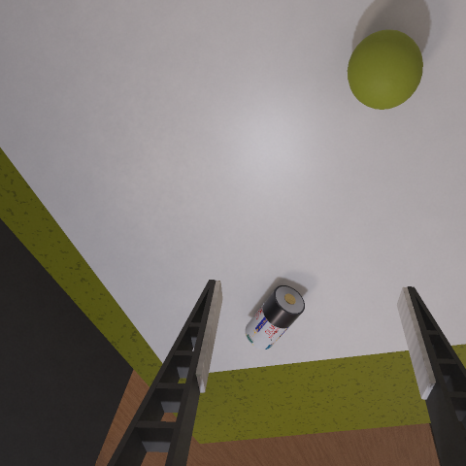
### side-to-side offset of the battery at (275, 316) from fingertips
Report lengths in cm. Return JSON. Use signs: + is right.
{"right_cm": -2.2}

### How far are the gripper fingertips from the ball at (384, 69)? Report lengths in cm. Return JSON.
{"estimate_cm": 13.6}

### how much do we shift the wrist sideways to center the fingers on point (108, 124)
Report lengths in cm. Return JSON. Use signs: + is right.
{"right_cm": -13.8}

